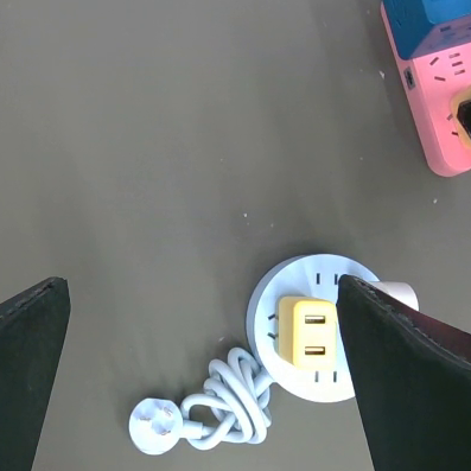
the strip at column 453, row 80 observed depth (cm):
32.8
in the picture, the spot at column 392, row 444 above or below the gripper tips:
below
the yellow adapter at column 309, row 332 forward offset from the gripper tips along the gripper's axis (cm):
4.5
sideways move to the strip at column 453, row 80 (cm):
17.9 right
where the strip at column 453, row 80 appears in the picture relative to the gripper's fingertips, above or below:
above
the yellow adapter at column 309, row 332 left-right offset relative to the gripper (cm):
6.2 right
